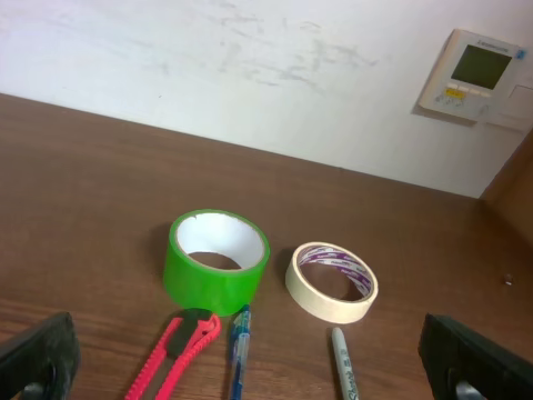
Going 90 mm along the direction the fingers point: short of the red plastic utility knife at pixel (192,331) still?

Yes.

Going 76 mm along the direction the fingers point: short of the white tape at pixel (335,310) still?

Yes.

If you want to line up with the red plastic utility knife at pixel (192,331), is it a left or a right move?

left

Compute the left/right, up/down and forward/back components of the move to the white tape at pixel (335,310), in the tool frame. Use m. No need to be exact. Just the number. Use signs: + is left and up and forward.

(-0.08, -0.16, 0.19)

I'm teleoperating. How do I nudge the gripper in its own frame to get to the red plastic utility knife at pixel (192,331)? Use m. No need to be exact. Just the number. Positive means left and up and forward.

(0.05, -0.14, 0.14)

